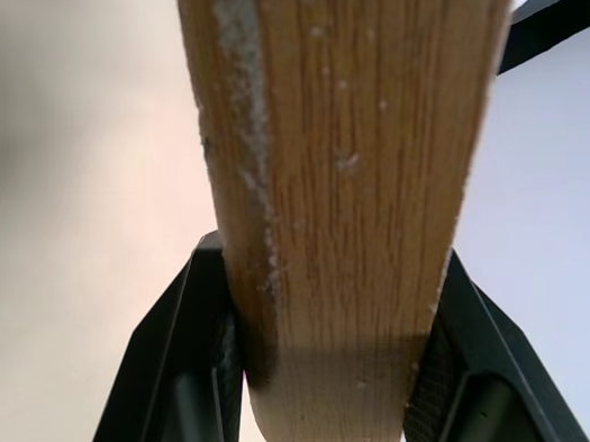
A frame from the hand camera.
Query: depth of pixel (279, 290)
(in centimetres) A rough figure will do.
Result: 6 cm
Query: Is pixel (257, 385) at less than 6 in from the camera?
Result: Yes
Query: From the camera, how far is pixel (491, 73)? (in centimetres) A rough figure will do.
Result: 5 cm
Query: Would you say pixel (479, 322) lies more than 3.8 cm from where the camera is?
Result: Yes
